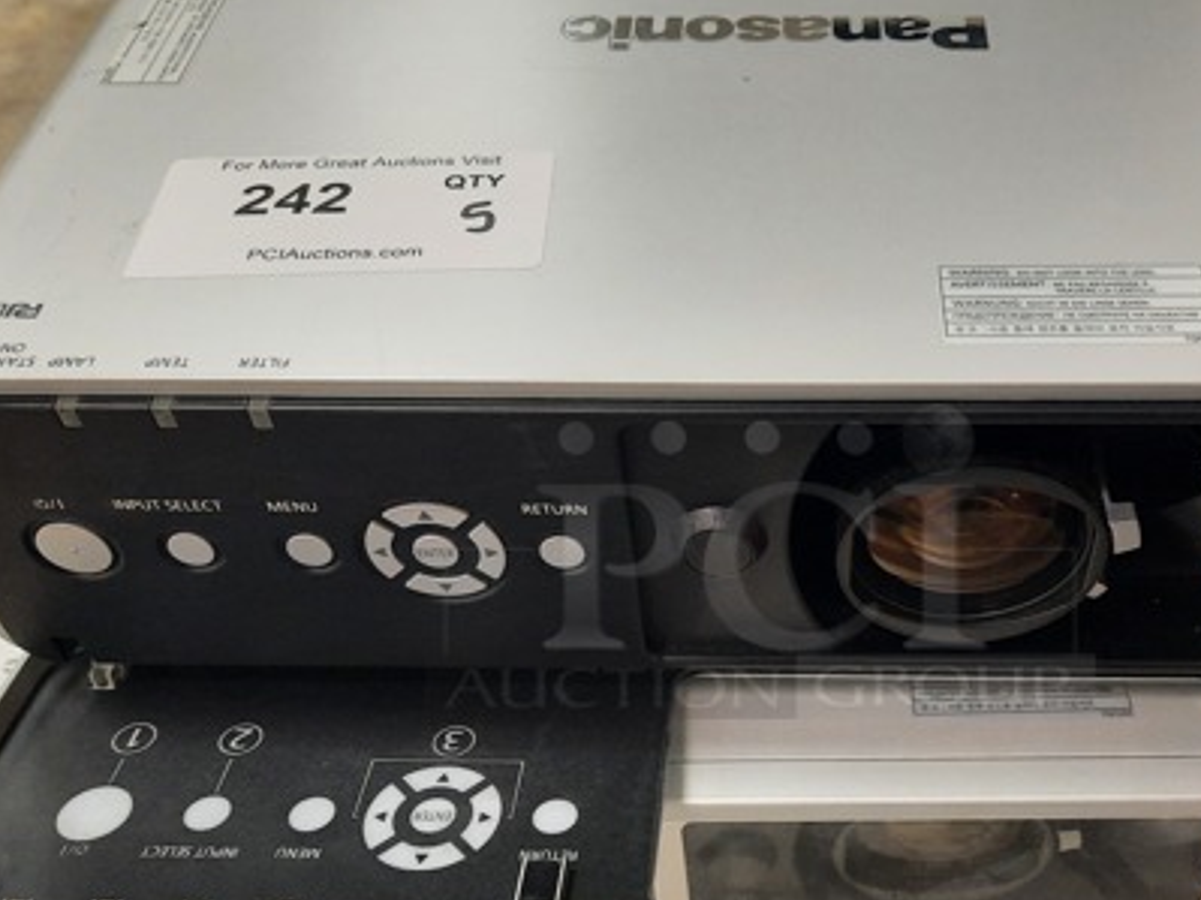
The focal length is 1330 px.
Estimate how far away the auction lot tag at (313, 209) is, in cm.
34.4
